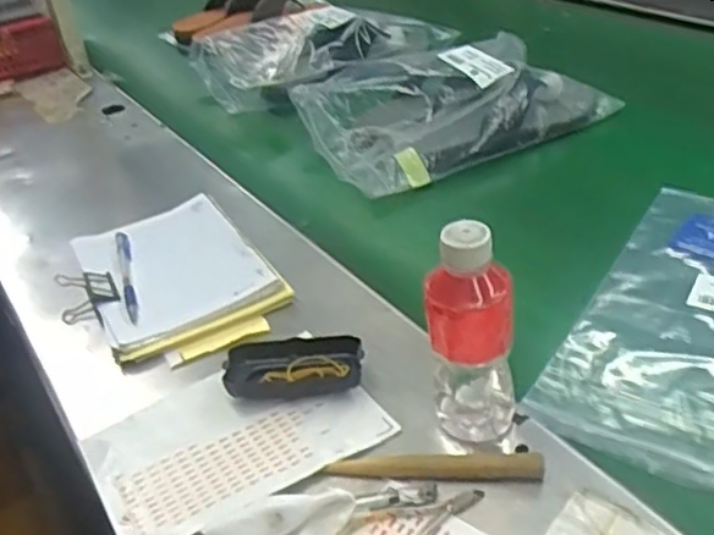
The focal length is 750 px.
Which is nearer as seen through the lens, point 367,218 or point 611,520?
point 611,520

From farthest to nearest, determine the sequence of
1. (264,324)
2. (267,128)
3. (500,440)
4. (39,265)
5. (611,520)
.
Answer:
(267,128)
(39,265)
(264,324)
(500,440)
(611,520)

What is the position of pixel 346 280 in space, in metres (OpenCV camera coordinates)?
(-0.010, 0.012, 0.727)

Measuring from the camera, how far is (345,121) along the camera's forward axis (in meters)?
0.99

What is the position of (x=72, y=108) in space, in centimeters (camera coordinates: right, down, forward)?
(-46.3, -26.0, 122.4)

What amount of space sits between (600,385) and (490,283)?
0.569 feet

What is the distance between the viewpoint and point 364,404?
590mm

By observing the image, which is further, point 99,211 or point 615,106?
point 99,211

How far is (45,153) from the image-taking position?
4.122 ft

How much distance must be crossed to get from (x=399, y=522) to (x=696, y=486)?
0.20 meters

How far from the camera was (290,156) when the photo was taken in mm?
1130

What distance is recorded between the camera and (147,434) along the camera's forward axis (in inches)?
23.43

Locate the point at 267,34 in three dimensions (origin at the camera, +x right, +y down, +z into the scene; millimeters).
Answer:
(-146, -379, 1224)

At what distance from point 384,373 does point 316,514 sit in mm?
150

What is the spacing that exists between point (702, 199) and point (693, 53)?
429mm

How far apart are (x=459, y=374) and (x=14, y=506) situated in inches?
54.41

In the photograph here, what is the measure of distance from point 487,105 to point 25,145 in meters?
0.77

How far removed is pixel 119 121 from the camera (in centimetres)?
113.2

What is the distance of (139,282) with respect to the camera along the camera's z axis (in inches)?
29.38

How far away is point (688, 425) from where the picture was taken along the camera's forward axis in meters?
0.56

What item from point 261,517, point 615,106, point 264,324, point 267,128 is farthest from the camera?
point 267,128

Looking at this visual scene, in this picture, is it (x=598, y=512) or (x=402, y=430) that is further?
(x=402, y=430)

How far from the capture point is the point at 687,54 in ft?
3.65
